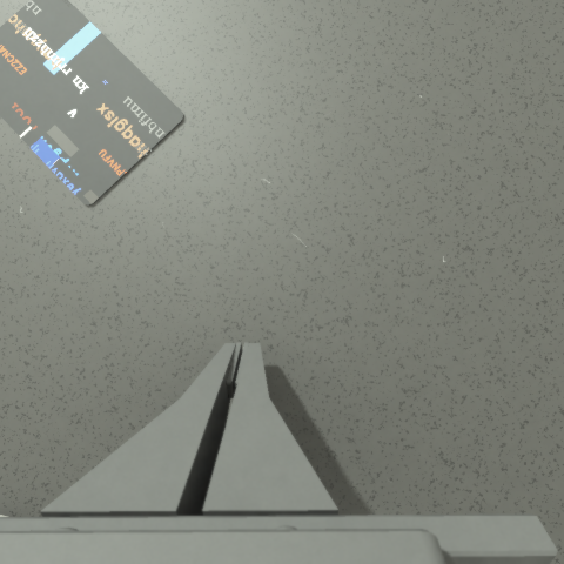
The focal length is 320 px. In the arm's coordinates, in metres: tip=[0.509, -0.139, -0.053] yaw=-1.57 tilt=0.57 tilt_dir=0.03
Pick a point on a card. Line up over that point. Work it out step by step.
Card: pixel (71, 95)
Where the gripper would land: (247, 347)
Error right in the picture ≈ -0.073 m
Error up in the picture ≈ 0.102 m
Picture right, in the arm's axes = (cos(yaw), sin(yaw)) = (cos(-1.57), sin(-1.57)) = (0.001, -1.000)
Picture up, in the arm's axes = (-sin(yaw), cos(yaw)) = (1.000, 0.001)
Move = error right · picture right + error up · picture up = -0.073 · (0.001, -1.000) + 0.102 · (1.000, 0.001) = (0.102, 0.073) m
Goal = tip + move = (0.509, -0.139) + (0.102, 0.073) = (0.611, -0.066) m
Length of the move = √(0.102² + 0.073²) = 0.125 m
Already lined up (within 0.02 m)? 0.125 ≥ 0.02, so no
